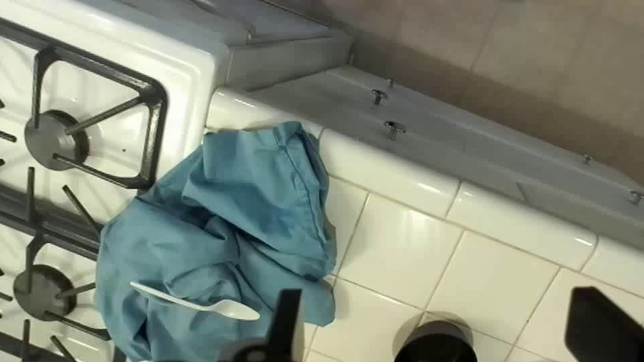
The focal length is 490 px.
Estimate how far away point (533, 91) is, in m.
1.451
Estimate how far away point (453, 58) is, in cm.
145.2
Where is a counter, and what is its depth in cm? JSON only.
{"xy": [403, 249], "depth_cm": 57.3}
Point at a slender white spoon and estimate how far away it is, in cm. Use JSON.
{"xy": [229, 309], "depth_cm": 55.2}
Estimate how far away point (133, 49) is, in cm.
52.1
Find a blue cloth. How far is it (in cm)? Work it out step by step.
Pixel: (249, 202)
Opposite edges: (96, 264), (334, 234)
Apparent span = √((334 − 96)² + (264 − 234)²) = 240 px
True span ≈ 28.1 cm
Depth = focal length × true span ÷ apparent span = 490 × 28.1 ÷ 240 = 57.4 cm
